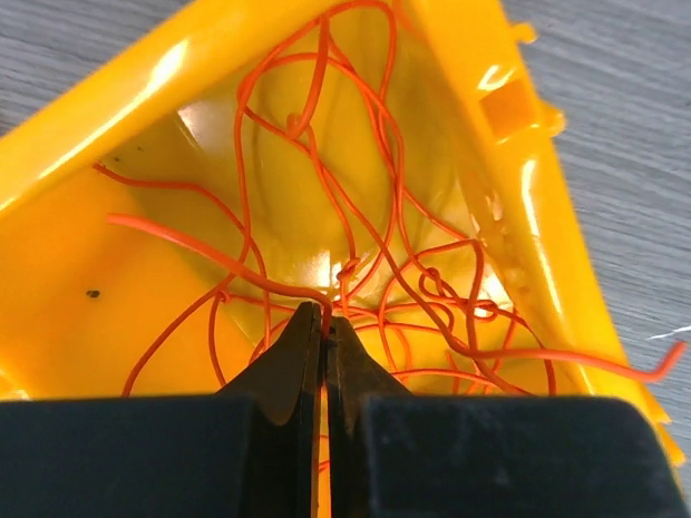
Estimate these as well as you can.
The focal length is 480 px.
gripper lateral delta to the yellow plastic bin at (37, 293) (inches) = 2.6 to the left
